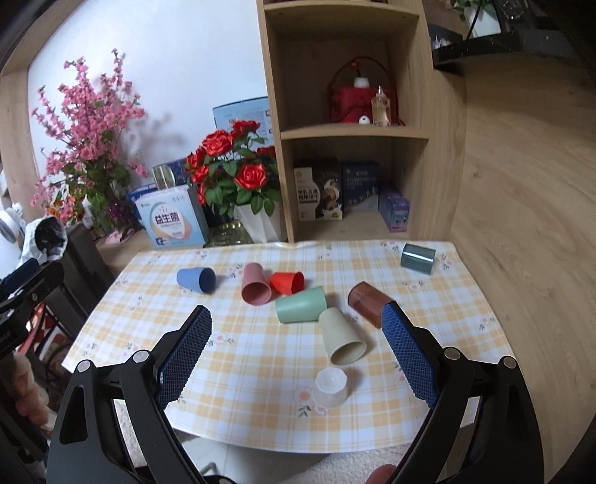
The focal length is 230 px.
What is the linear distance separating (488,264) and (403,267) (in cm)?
25.7

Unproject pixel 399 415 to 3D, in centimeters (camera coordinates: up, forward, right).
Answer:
(-29.0, 28.8, 18.2)

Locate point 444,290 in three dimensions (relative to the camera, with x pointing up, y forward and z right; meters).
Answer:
(-0.114, 0.508, 0.399)

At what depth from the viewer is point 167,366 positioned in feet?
0.227

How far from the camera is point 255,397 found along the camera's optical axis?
356 millimetres

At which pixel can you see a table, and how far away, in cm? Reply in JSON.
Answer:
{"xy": [224, 402], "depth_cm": 34.6}

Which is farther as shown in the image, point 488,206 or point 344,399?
point 488,206

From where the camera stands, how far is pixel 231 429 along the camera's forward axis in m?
0.300

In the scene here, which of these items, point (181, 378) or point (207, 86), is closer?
point (181, 378)

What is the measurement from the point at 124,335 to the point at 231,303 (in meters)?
0.339

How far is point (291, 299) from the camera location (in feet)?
1.576

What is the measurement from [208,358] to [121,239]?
3.318 feet

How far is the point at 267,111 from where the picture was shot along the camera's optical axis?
2.497ft

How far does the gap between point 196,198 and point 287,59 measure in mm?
664

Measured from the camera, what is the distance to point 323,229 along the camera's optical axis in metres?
0.869

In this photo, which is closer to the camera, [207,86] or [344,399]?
[344,399]

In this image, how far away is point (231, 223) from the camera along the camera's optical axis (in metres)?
0.992

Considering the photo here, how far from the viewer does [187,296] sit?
59.8 centimetres
